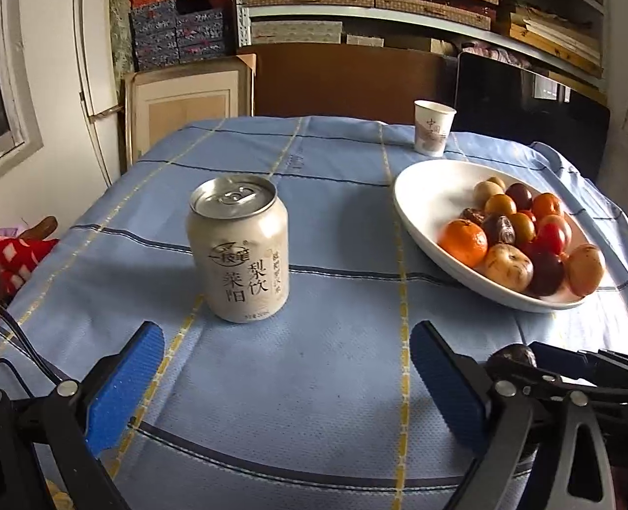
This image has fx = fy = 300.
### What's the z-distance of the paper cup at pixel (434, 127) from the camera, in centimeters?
43.5 centimeters

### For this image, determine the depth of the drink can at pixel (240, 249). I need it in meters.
0.165 meters

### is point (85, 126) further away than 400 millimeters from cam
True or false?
True

